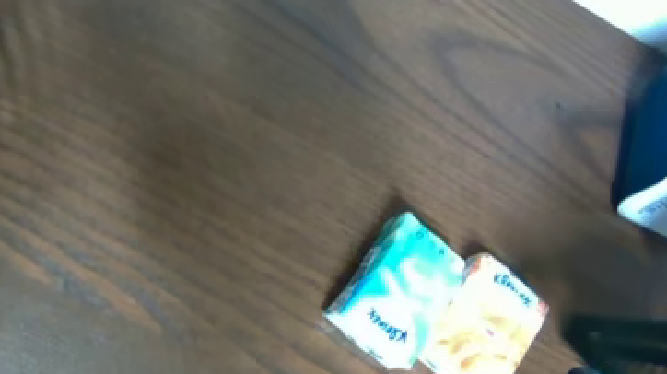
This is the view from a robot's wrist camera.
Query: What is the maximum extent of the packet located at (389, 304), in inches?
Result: The span of the packet located at (389, 304) along its longest direction is 3.1 in.
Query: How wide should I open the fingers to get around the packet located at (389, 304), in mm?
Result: The estimated width of the packet located at (389, 304) is 50 mm.
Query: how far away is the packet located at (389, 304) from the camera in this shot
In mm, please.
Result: The packet located at (389, 304) is at a depth of 329 mm.
